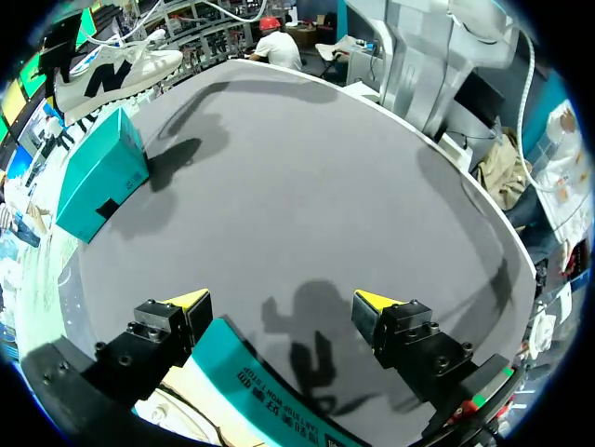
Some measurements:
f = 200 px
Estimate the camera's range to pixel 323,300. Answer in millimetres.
around 273 millimetres
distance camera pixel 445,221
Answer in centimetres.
around 31.3 centimetres
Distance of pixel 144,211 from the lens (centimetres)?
around 36.0 centimetres
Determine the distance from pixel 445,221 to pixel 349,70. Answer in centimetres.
around 125.0 centimetres
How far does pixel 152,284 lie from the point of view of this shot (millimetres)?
around 290 millimetres
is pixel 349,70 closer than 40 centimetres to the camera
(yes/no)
no
